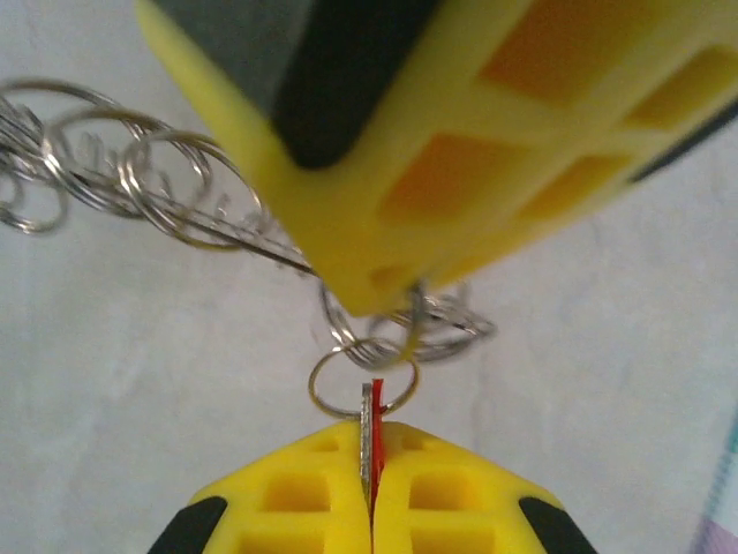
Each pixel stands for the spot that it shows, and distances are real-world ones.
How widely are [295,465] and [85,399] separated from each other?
21.2 cm

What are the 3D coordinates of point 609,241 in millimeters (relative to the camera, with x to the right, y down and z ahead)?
(188, -28, 345)

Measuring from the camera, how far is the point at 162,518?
26.3 cm

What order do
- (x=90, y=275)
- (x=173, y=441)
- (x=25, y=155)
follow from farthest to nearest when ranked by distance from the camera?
(x=173, y=441) > (x=90, y=275) > (x=25, y=155)

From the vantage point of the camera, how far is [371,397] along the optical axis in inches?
3.22

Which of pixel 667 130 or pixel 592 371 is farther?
pixel 592 371

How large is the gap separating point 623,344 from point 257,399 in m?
0.301

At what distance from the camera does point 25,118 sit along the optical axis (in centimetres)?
19.7

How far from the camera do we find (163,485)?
0.259 metres

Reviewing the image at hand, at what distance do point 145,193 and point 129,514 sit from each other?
181 mm

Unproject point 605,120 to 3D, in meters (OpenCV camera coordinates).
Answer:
(0.020, -0.013, 0.037)

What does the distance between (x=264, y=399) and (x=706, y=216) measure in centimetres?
38.6

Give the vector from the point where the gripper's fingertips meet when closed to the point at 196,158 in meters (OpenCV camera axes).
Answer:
(-0.084, -0.095, 0.131)

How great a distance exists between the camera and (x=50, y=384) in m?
0.226

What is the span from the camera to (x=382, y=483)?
2.63 inches

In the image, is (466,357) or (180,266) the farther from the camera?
(466,357)

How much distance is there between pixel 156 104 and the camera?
215 millimetres

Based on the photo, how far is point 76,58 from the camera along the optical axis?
200 mm

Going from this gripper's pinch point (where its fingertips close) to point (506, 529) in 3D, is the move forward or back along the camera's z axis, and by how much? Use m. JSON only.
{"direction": "back", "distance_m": 0.037}

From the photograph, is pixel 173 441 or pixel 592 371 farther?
pixel 592 371

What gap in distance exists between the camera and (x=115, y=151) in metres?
0.211

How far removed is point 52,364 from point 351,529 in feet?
0.746

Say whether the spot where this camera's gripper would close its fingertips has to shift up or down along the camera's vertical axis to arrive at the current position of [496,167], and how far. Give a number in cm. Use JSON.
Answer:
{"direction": "up", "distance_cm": 4.4}

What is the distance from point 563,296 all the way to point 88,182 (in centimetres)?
31.2

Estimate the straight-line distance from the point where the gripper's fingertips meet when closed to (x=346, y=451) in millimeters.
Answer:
16

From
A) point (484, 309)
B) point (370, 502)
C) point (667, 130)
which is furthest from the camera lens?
point (484, 309)

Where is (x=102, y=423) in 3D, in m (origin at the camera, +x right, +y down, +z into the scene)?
(-0.139, 0.077, 0.239)
